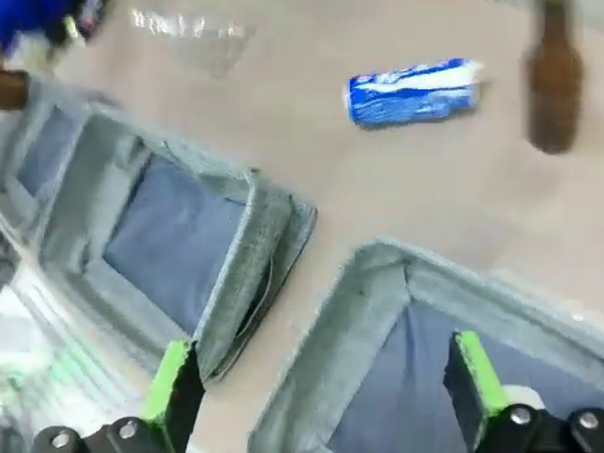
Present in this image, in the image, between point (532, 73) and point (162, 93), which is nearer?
point (532, 73)

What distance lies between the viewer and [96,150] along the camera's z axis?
55.6cm

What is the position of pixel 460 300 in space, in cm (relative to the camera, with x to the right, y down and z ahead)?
(13.7, 6.5, 38.5)

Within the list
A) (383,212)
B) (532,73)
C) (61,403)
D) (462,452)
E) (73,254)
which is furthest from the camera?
(61,403)

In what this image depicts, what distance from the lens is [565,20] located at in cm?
25.2

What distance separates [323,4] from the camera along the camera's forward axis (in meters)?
0.572

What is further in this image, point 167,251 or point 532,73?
point 167,251

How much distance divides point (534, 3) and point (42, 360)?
1739 mm

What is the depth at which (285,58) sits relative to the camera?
0.568m

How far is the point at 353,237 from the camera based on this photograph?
45.9 centimetres

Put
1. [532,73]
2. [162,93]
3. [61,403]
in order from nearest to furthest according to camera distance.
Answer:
1. [532,73]
2. [162,93]
3. [61,403]

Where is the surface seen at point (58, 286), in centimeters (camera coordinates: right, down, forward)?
(-28.9, 7.3, 50.3)

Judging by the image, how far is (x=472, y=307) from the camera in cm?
38.0

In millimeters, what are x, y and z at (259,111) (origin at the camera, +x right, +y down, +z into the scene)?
(-52, -139, 557)

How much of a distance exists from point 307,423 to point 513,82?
39.4 cm

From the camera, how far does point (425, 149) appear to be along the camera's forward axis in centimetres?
45.3

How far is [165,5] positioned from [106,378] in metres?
0.643

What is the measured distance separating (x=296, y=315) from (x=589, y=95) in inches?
14.58

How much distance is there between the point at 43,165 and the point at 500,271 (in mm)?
729

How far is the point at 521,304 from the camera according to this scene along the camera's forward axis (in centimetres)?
30.4

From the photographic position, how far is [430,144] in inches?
17.80

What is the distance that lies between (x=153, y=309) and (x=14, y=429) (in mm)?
540

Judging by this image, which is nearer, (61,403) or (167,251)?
(167,251)
